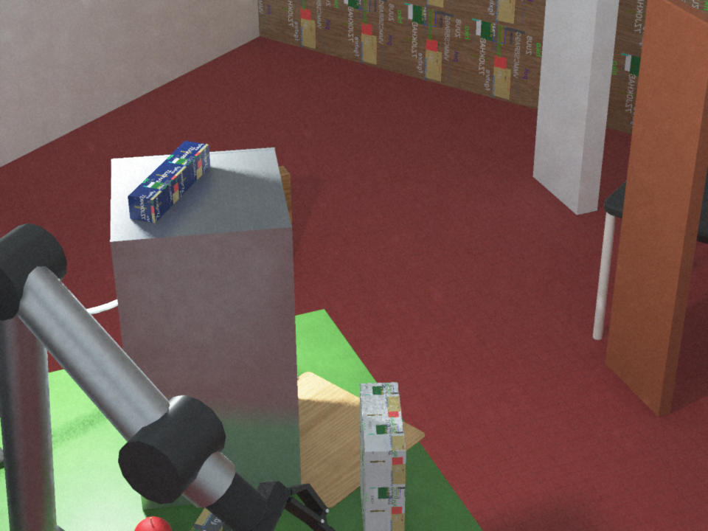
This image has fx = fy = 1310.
the box @ (382,458) range from camera ... 1.91 m
nearest pick (the surface at (226,15), the surface at (248,373)) ... the surface at (248,373)
point-to-point distance the box @ (382,458)–the surface at (584,55) ... 2.68 m
the surface at (302,376)-the surface at (35,164) closer to camera ... the surface at (302,376)
foreground pick, the surface at (584,55) vs the surface at (453,446) ... the surface at (453,446)
depth at the surface at (698,114) ... 3.14 m
Euclidean the surface at (698,114)–the surface at (453,446) ... 1.08 m
